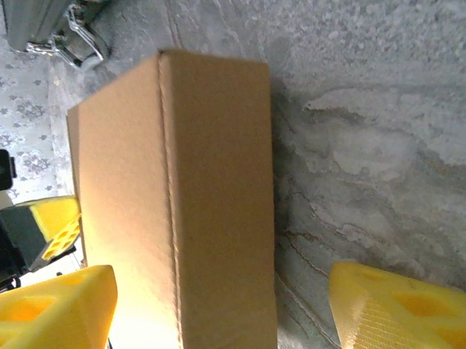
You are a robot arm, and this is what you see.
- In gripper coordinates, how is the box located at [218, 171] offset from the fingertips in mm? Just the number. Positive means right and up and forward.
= -1, 30, 13
